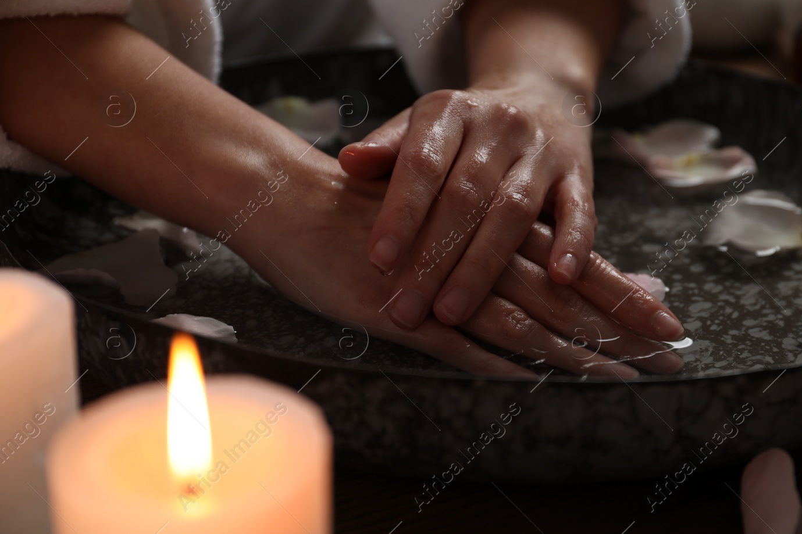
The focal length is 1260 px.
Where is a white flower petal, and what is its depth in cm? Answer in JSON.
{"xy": [125, 267], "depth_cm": 46.7}
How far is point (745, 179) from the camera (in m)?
0.560
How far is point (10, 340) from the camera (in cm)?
30.8
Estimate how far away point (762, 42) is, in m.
0.812
